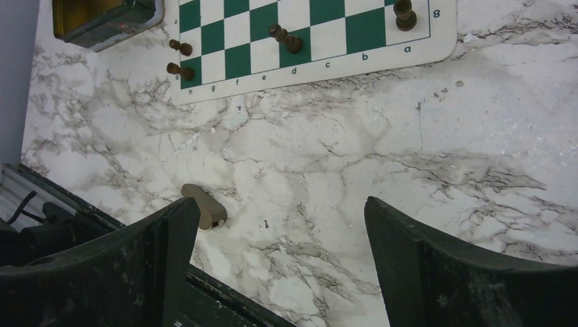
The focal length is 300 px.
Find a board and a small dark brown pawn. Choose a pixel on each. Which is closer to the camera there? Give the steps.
Board: pixel (356, 43), depth ≈ 28.2 cm
Small dark brown pawn: pixel (185, 71), depth ≈ 36.6 cm
Depths: 28.2 < 36.6
Closer to the camera: board
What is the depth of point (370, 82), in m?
0.277
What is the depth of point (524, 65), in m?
0.224
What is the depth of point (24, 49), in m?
0.597
